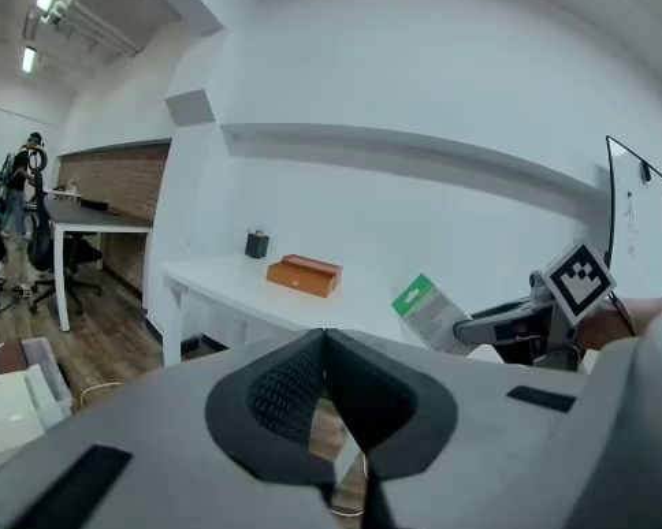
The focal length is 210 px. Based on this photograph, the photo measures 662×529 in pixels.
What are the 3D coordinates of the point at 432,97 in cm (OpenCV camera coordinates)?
(53.0, -81.7, 77.7)

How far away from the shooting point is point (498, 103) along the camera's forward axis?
0.707m

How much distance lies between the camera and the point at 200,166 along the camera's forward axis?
1.047 meters

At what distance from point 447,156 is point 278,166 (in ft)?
3.261

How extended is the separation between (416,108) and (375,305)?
3.107ft

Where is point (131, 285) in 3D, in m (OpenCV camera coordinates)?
(-1.999, 0.286, 1.609)

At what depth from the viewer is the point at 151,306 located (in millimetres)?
1281

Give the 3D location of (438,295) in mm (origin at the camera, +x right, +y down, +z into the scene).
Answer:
(150, 47, 276)

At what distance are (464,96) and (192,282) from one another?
146.3 centimetres

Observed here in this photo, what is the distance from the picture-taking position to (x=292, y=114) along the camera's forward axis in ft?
3.036

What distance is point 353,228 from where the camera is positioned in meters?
1.096

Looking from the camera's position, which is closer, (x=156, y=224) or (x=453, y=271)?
(x=453, y=271)

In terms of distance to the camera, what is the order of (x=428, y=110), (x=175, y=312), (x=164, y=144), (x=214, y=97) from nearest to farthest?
(x=175, y=312) → (x=428, y=110) → (x=214, y=97) → (x=164, y=144)

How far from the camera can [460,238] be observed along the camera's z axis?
0.991 m

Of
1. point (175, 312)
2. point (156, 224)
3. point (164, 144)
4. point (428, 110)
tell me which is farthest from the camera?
point (164, 144)

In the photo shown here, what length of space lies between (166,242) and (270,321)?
1179 millimetres

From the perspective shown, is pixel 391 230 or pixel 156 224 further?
pixel 156 224

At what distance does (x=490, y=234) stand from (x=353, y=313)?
883 mm

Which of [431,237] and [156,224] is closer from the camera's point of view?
[431,237]

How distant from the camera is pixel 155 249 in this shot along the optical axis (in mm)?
1210

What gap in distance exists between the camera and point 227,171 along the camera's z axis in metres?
1.217

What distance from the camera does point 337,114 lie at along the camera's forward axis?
88.0cm

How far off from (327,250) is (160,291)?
1.230 m
